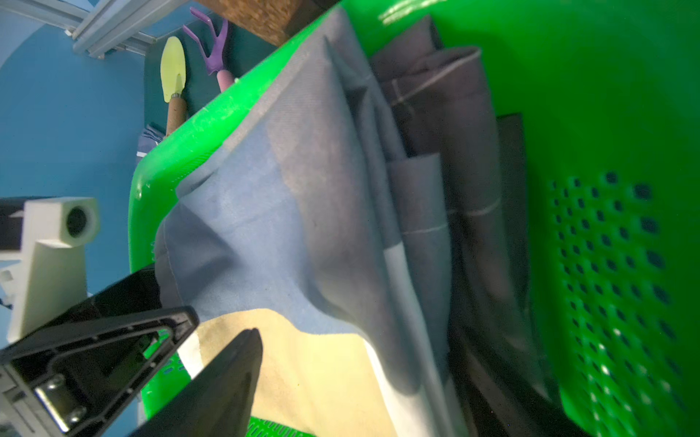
A string stretched from the purple rake at <218, 46> to the folded blue-grey pillowcase at <272, 234> would measure 30.8 centimetres.
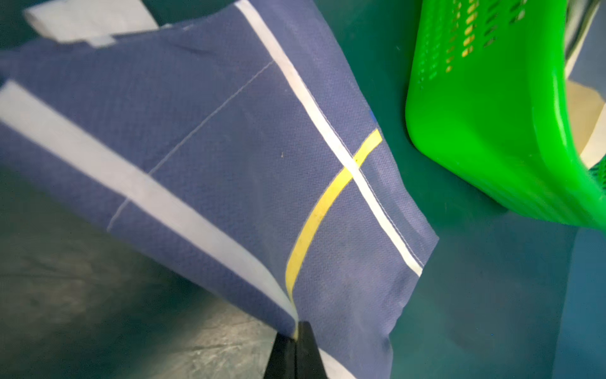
A string stretched from the pillowcase at <230, 164> to point <542, 206> would measure 29.0 centimetres.
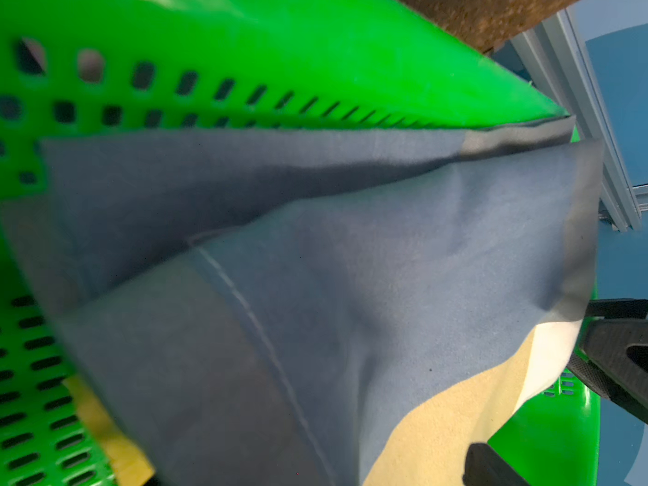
A string stretched from point <458, 347> to point <616, 452> would measure 65.4 centimetres.
